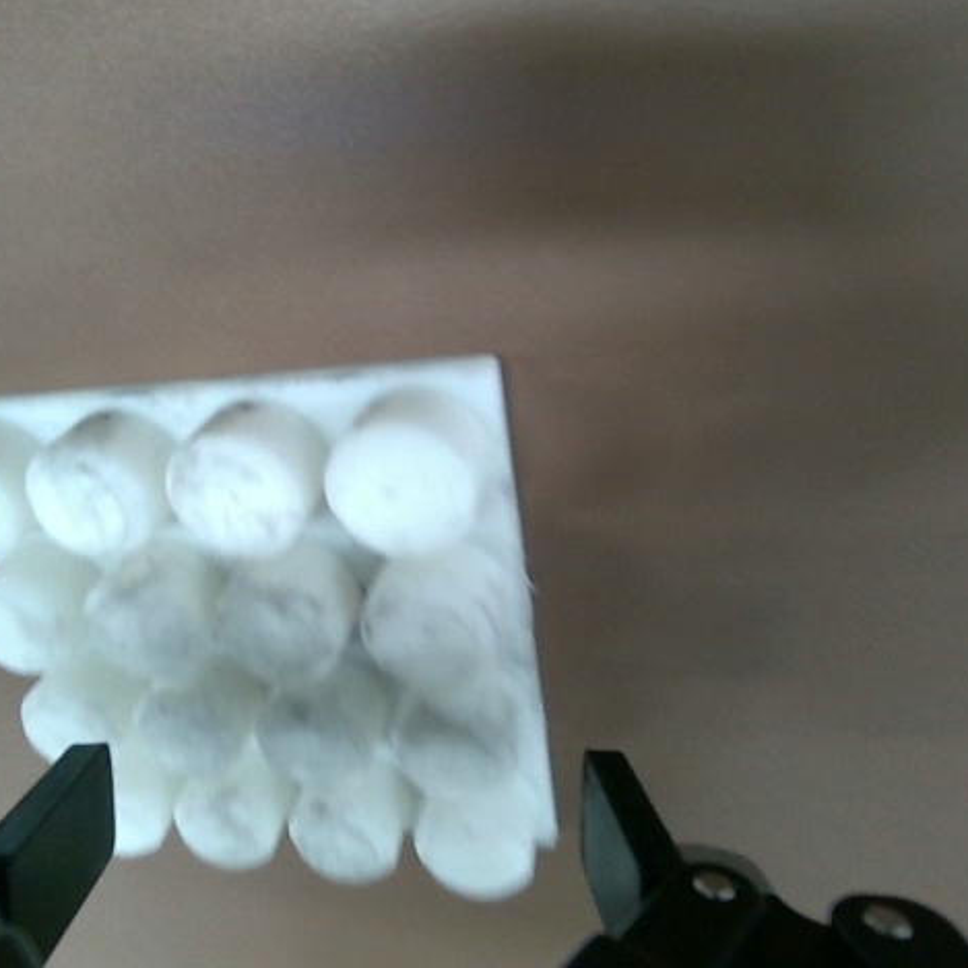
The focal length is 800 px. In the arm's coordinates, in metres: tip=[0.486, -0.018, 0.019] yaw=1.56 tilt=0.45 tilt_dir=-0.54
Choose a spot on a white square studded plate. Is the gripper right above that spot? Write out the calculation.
White square studded plate: pixel (248, 628)
Where the gripper would land: (364, 740)
Offset right in the picture ≈ -0.023 m
Offset up in the picture ≈ 0.028 m
Picture right, in the arm's axes = (cos(yaw), sin(yaw)) = (cos(1.56), sin(1.56)) = (0.011, 1.000)
Picture up, in the arm's axes = (-sin(yaw), cos(yaw)) = (-1.000, 0.011)
Move = offset right × picture right + offset up × picture up = -0.023 × (0.011, 1.000) + 0.028 × (-1.000, 0.011) = (-0.028, -0.023) m
Target = tip + move = (0.486, -0.018) + (-0.028, -0.023) = (0.458, -0.041) m
Length of the move = √((-0.028)² + (-0.023)²) = 0.036 m
Lined up (within 0.02 m)? 0.036 ≥ 0.02, so no
